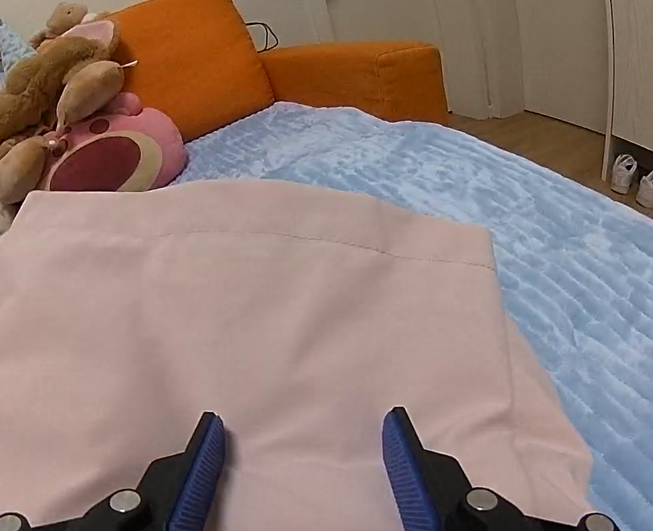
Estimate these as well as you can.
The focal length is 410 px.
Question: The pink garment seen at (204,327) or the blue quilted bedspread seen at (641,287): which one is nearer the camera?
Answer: the pink garment

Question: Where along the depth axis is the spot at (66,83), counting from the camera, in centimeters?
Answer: approximately 62.0 centimeters

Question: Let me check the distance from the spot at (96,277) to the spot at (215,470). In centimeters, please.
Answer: approximately 9.9 centimeters

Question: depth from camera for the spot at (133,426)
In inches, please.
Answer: approximately 4.5 inches

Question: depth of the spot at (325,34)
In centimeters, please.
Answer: approximately 137.0 centimeters

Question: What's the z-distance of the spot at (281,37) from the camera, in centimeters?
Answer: approximately 128.2 centimeters

